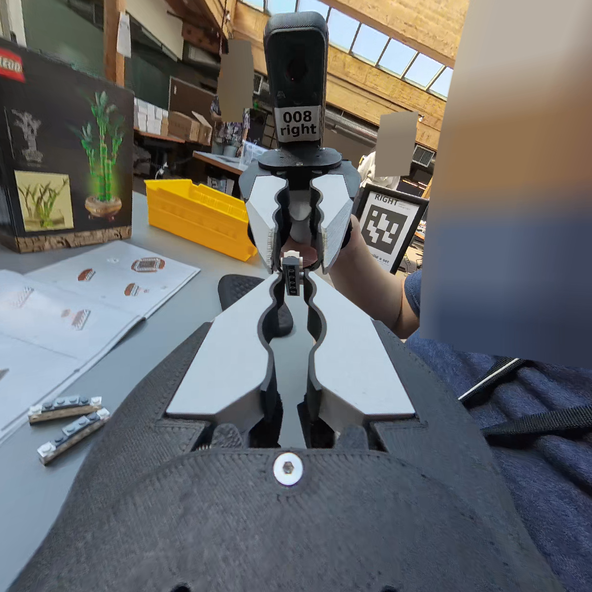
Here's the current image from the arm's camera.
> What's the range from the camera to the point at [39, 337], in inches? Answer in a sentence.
Along the camera's viewing axis, the point at [39, 337] is 10.9 in out.
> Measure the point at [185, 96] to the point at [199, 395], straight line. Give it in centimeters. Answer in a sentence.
The point at [185, 96] and the point at [199, 395] sit about 562.8 cm from each other.
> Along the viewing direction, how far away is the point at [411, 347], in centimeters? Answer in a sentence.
The point at [411, 347] appears at a camera distance of 30.3 cm.
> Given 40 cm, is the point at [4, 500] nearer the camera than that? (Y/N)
Y
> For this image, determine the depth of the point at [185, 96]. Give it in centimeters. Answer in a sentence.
The point at [185, 96] is at a depth of 418.1 cm.
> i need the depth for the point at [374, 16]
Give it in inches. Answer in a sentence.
The camera sees the point at [374, 16] at a depth of 127.5 in.
